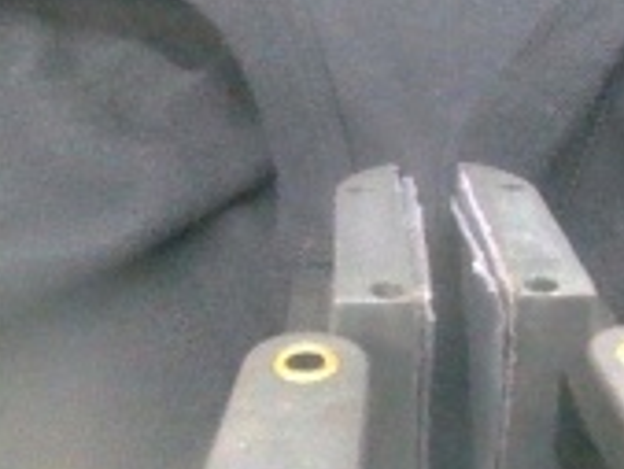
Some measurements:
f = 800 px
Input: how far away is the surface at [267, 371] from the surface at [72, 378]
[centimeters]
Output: Approx. 5 cm
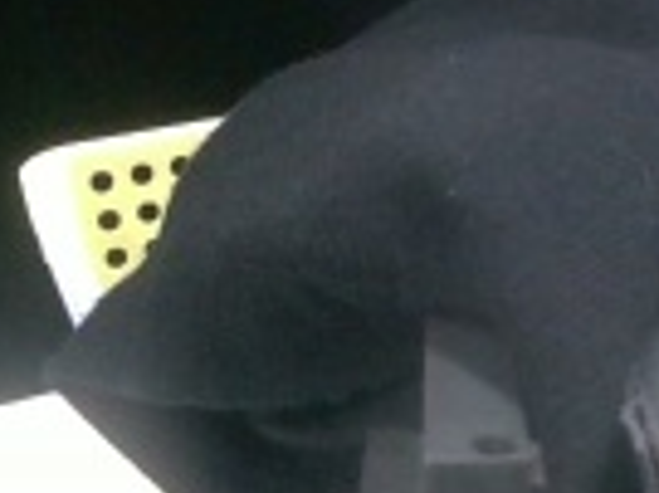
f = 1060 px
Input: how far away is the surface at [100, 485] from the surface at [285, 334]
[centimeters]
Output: Approx. 26 cm
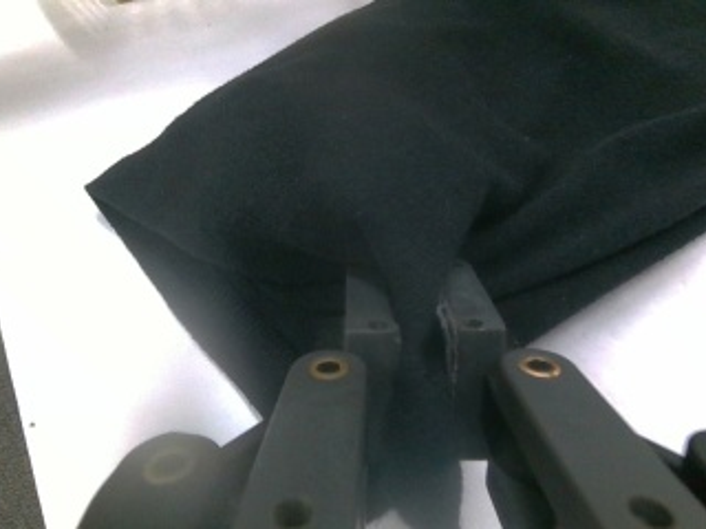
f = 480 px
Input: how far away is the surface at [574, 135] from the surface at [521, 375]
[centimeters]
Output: Approx. 12 cm
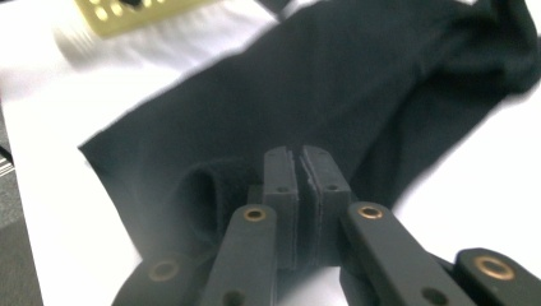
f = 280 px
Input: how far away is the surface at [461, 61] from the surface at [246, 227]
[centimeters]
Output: Approx. 23 cm
